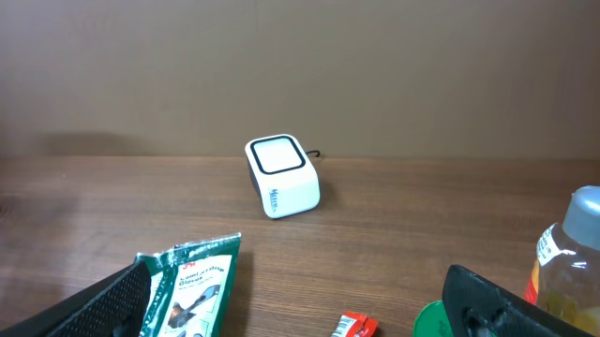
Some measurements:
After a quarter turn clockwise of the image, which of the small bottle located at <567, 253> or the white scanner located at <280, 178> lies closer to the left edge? the small bottle
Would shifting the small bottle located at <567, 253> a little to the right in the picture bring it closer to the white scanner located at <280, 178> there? no
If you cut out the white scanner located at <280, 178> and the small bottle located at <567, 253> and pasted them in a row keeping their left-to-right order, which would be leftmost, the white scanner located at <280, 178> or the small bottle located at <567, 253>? the white scanner
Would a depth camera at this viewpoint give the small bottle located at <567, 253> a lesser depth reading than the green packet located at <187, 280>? yes
